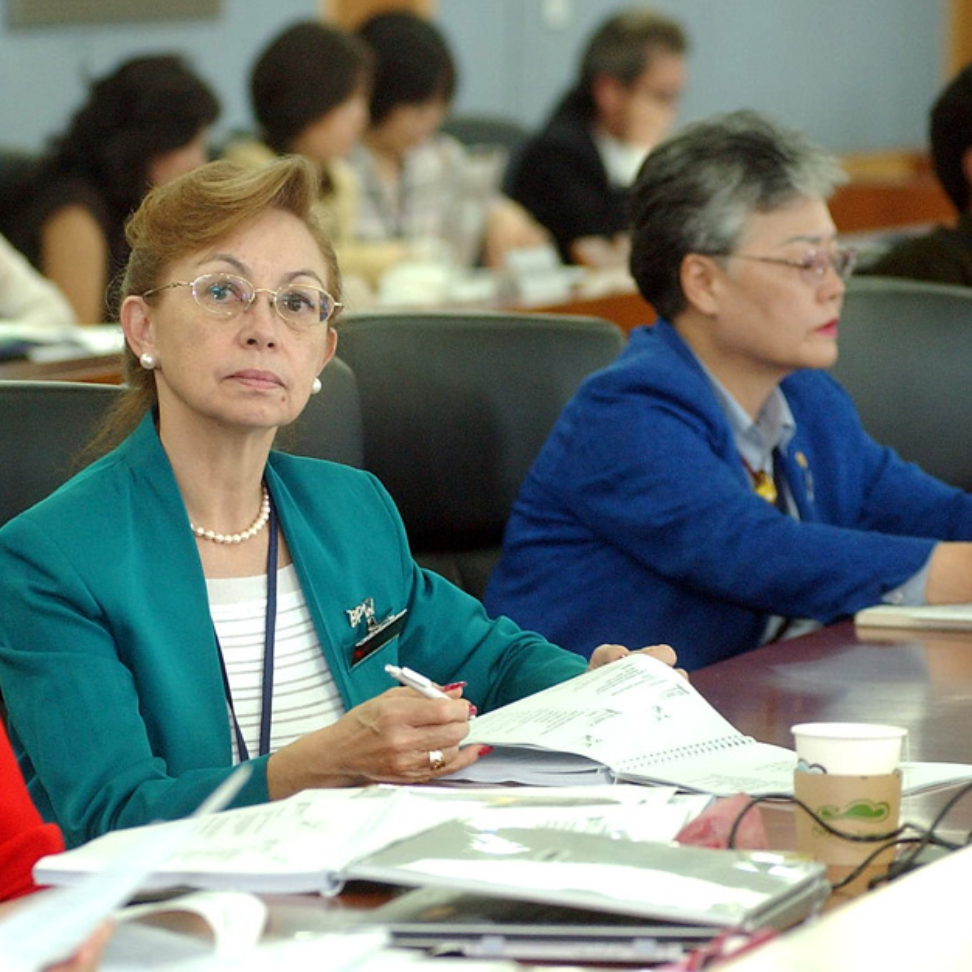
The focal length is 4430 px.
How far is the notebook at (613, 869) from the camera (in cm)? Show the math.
Opposite edges: (385, 850), (802, 896)
Actual span ~ 26.7 cm
Span in pixels = sqrt((802 - 385)**2 + (896 - 850)**2) = 420 px
Depth = focal length * actual span / span in pixels = 4430 * 26.7 / 420 = 281.6 cm
